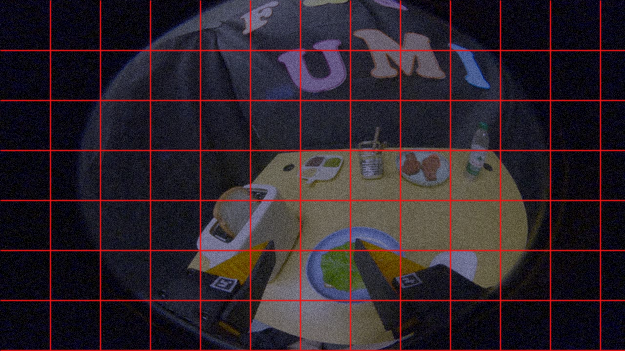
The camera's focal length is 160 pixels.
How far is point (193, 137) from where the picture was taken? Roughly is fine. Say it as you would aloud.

Fifty-seven centimetres

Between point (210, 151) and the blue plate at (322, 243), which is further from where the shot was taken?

Point (210, 151)

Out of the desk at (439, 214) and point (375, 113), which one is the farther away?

Point (375, 113)

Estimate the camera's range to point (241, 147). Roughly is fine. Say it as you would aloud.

Eighty-two centimetres

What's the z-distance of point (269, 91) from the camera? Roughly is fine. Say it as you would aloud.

Seventy centimetres

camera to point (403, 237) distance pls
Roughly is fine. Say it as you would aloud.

Thirty-two centimetres

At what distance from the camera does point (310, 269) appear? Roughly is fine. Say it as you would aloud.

Twenty-nine centimetres

